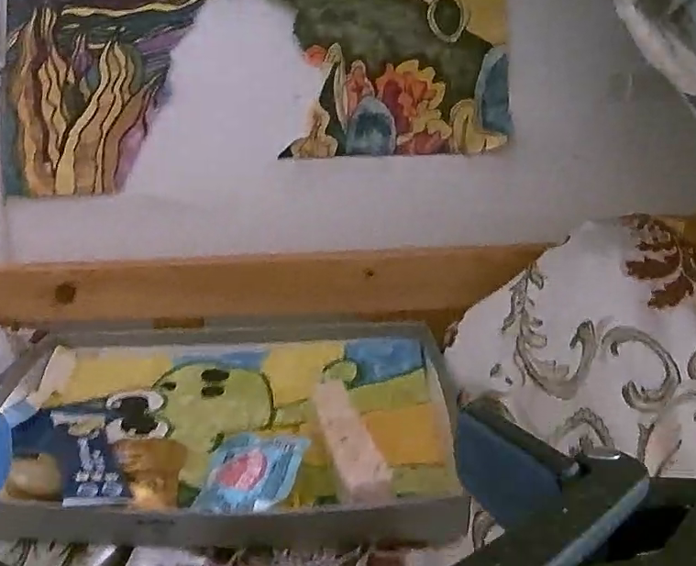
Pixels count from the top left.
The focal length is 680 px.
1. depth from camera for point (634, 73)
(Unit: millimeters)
684 millimeters
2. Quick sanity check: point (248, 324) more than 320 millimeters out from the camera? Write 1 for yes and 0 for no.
1
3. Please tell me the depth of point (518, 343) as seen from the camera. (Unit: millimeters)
502 millimeters
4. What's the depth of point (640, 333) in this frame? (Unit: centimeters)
42 centimeters
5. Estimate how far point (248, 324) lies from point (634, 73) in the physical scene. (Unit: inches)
19 inches
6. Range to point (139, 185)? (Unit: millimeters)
660 millimeters
